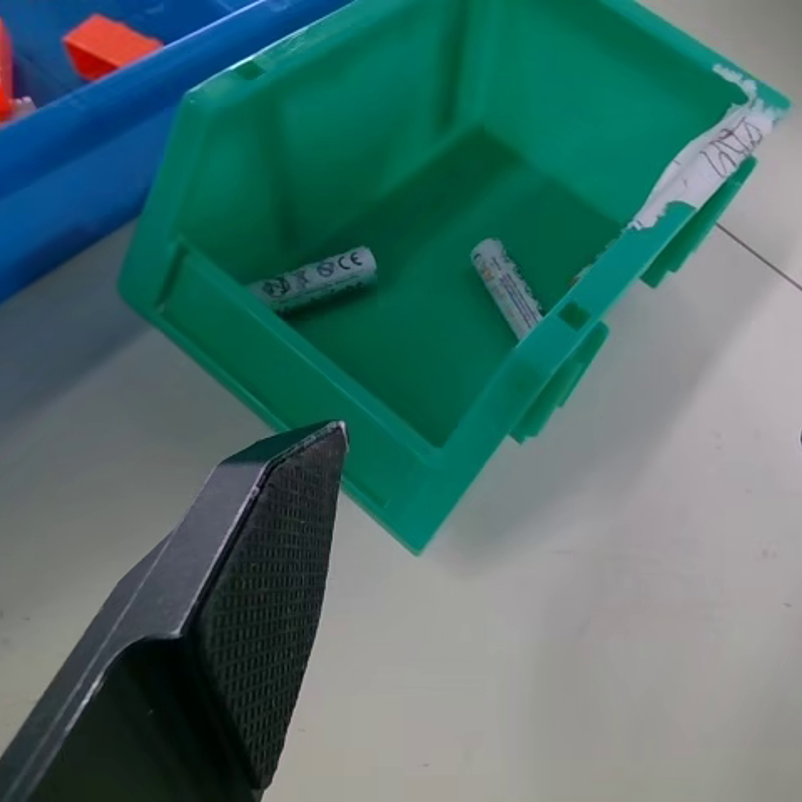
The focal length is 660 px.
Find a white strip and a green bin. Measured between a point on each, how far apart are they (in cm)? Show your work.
White strip: at (710, 159), depth ≈ 22.5 cm
Green bin: at (236, 335), depth ≈ 19.3 cm
Gap in the image plane ≈ 16.4 cm
Depth gap = 22.5 − 19.3 = 3.2 cm
Distance = √(gap in the image plane² + depth gap²) = √(16.4² + 3.2²) = 16.7 cm
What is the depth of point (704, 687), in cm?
20.9
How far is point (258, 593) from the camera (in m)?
0.068
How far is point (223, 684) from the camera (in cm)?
6.0
